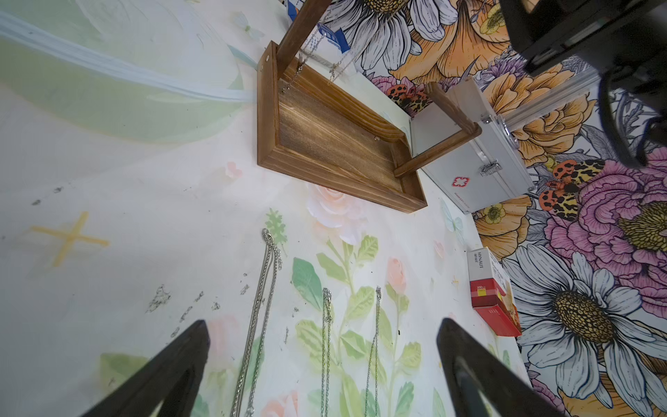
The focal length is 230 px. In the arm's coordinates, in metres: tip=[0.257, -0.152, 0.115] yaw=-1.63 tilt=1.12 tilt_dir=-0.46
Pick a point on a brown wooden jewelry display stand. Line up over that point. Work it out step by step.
Brown wooden jewelry display stand: at (325, 141)
Where the gripper would land: (228, 337)
Gap right in the image: about 0.092 m
Gap up in the image: about 0.236 m
Image right, in the arm's axes = (cos(yaw), sin(yaw)) = (cos(-1.63), sin(-1.63)) = (-0.059, -0.998)
Image up, in the arm's axes = (-sin(yaw), cos(yaw)) = (0.998, -0.059)
Move = gap right * image right + gap up * image up = 0.092 * (-0.059, -0.998) + 0.236 * (0.998, -0.059) = (0.230, -0.106) m
Goal = tip + move = (0.257, -0.152) + (0.230, -0.106) = (0.487, -0.258) m
Length of the move = sqrt(0.230^2 + (-0.106)^2) = 0.253 m
Lined up already (within 0.02 m)? 0.253 >= 0.02, so no
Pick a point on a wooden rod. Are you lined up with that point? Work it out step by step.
Wooden rod: at (462, 136)
Where the gripper would land: (228, 337)
Gap right in the image: about 0.269 m
Gap up in the image: about 0.260 m
Image right, in the arm's axes = (cos(yaw), sin(yaw)) = (cos(-1.63), sin(-1.63)) = (-0.059, -0.998)
Image up, in the arm's axes = (-sin(yaw), cos(yaw)) = (0.998, -0.059)
Move = gap right * image right + gap up * image up = 0.269 * (-0.059, -0.998) + 0.260 * (0.998, -0.059) = (0.244, -0.284) m
Goal = tip + move = (0.257, -0.152) + (0.244, -0.284) = (0.501, -0.436) m
Length of the move = sqrt(0.244^2 + (-0.284)^2) = 0.374 m
Lined up (within 0.02 m)? 0.374 >= 0.02, so no
